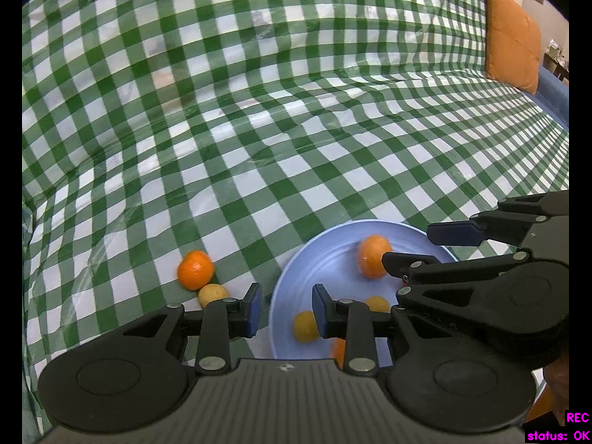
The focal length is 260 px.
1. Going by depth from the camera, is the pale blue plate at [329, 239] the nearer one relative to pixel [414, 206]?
Yep.
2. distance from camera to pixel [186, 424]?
3.7cm.
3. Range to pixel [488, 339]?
6.1cm.
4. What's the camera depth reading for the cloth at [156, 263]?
25.0cm.
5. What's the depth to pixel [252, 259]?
25.6cm.
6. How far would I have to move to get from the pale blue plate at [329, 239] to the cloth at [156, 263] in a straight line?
18.5cm.
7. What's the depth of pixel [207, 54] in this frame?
32.9cm.
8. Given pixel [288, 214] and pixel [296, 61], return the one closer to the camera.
Pixel [288, 214].
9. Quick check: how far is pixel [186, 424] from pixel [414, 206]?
31.7cm.
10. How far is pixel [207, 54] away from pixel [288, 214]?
30.1cm.
